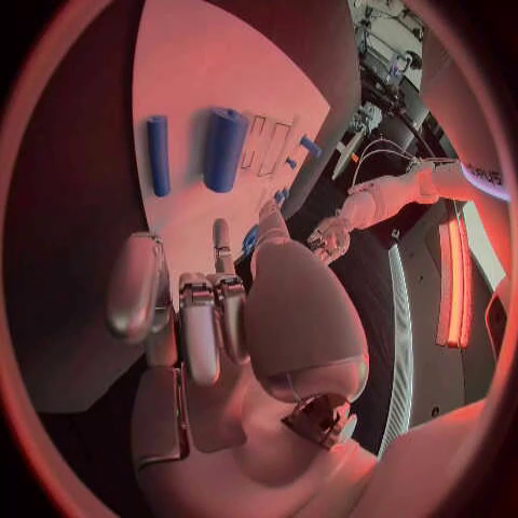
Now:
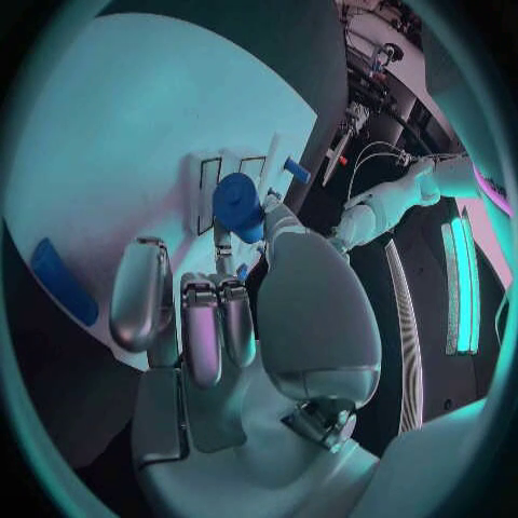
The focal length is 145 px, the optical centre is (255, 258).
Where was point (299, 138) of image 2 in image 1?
[314, 122]
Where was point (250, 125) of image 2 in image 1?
[282, 103]
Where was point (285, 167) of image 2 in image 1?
[302, 143]
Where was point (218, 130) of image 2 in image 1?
[264, 100]
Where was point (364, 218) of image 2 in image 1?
[365, 204]
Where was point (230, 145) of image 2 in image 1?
[269, 112]
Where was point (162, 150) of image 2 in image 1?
[234, 100]
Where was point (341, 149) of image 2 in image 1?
[353, 146]
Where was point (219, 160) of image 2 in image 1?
[264, 118]
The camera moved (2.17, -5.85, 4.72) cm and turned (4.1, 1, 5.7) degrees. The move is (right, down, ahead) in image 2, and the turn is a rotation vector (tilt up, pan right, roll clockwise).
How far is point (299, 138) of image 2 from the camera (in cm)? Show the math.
In image 1: (314, 122)
Lens distortion: too large to triangulate
Estimated depth ~ 21.4 cm
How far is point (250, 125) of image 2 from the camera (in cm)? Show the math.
In image 1: (282, 103)
Lens distortion: too large to triangulate
Estimated depth ~ 11.2 cm
